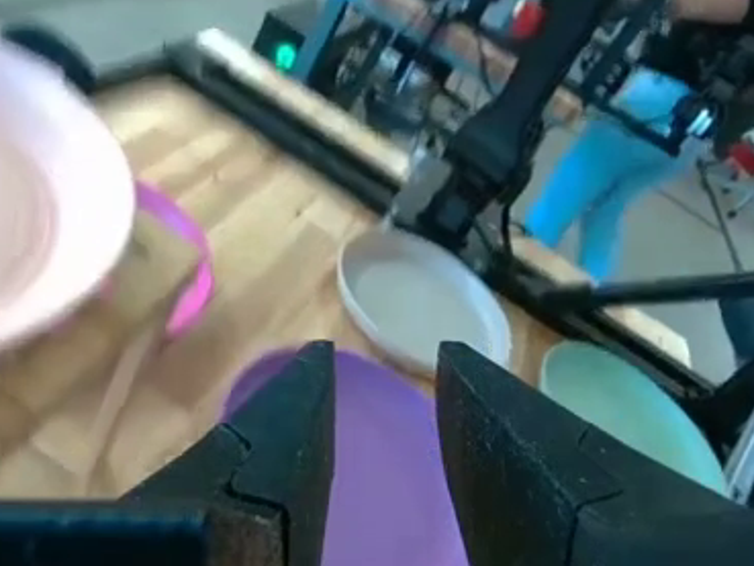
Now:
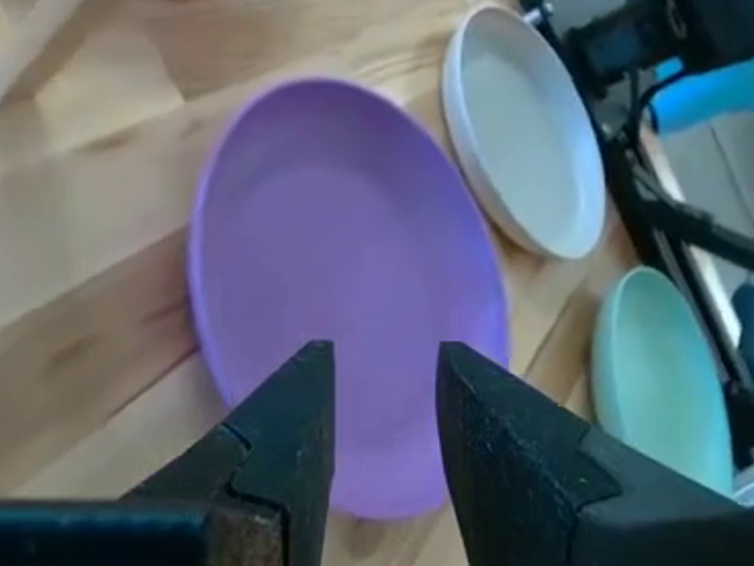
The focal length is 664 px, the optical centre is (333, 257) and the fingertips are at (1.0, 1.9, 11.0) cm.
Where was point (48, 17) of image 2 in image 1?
[111, 417]
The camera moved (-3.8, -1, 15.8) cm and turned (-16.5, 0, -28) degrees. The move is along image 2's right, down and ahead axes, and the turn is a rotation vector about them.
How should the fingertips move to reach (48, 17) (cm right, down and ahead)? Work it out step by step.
Same point in image 1: (111, 417)
Lens distortion: small
Corrected for the turn = (111, 417) rotated by (16.5, 0, 28) degrees = (109, 108)
Parallax in y = 108 - 17 = 91 px
Pixels from centre = 108 - 257 = -149 px
Depth = (focal length * move down - pixels from centre * move ahead) / parallax = (664 * (-1) - (-149) * 15.8) / 91 = (-664 - (-2354.2)) / 91 = 1690.2 / 91 = 18.6 cm
Right of the camera = (x - centre x) * depth / focal length = (48 - 333) * 18.6 / 664 = -8.0 cm
Down from the camera = (y - centre y) * depth / focal length = (17 - 257) * 18.6 / 664 = -6.7 cm
From the fingertips = (right, down, depth) - fingertips = (-8.0, -6.7, 18.6) - (1.0, 1.9, 11.0) = (-9.0, -8.6, 7.6) cm
Between the fingers? no
